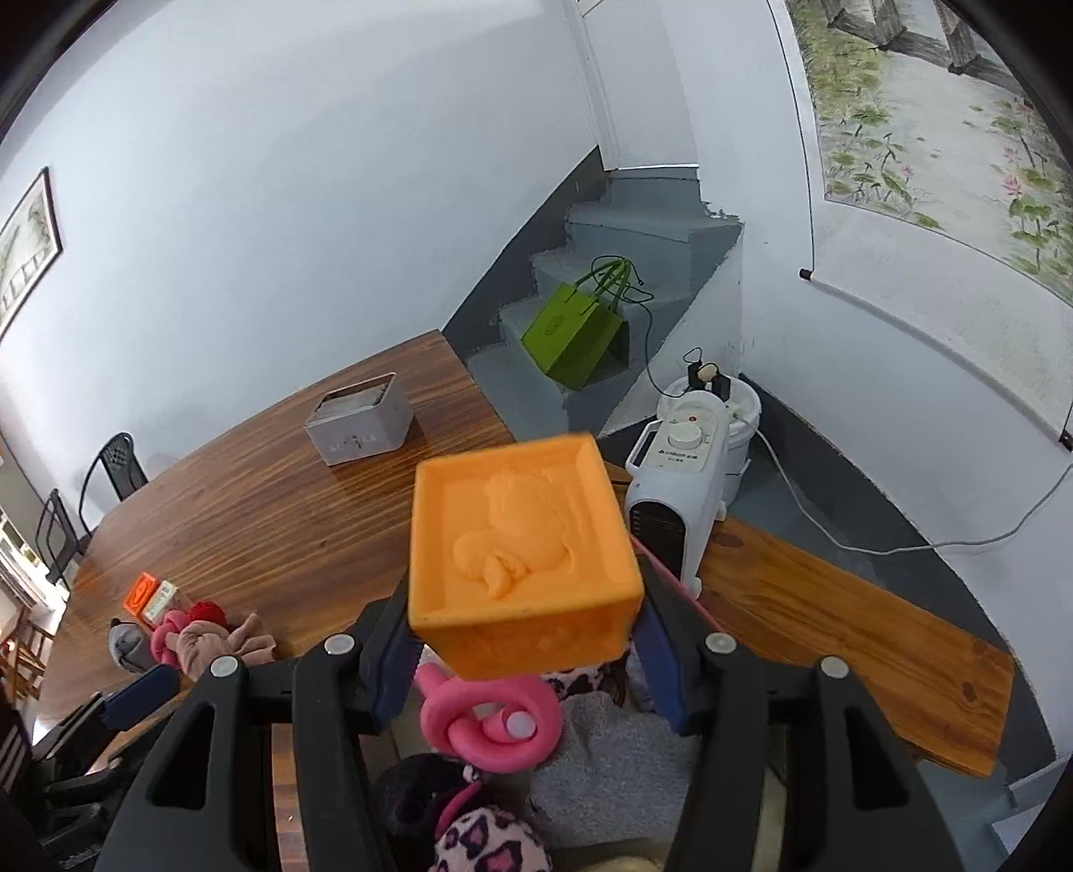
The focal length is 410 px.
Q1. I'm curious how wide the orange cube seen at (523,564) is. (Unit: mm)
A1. It measures about 53 millimeters.

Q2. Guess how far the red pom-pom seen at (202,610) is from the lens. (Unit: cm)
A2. The depth is 26.4 centimeters.

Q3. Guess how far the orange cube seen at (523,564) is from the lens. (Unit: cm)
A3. Roughly 9.3 centimeters from the viewpoint.

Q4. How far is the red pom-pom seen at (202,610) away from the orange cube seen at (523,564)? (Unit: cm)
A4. It's about 35.4 centimeters.

